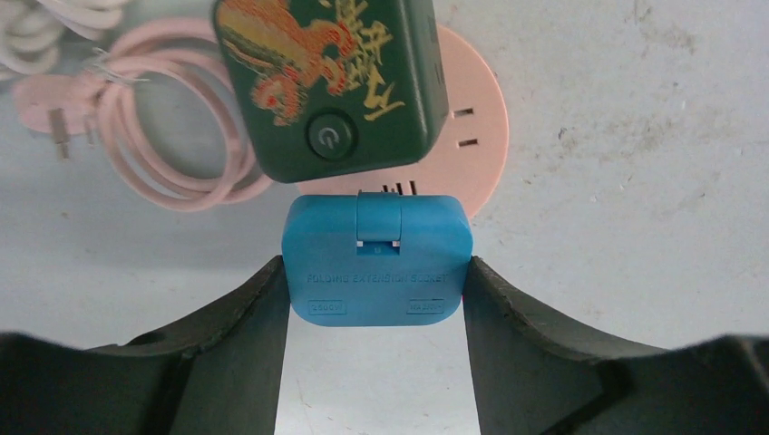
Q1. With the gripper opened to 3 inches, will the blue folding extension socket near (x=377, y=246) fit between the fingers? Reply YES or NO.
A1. YES

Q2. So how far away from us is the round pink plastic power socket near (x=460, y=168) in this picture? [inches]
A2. 6.6 inches

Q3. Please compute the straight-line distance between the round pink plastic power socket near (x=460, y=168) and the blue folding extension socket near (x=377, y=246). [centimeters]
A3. 5.8 centimeters

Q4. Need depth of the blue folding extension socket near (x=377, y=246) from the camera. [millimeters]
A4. 133 millimeters

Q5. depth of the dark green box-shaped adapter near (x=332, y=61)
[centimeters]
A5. 10.3 centimeters

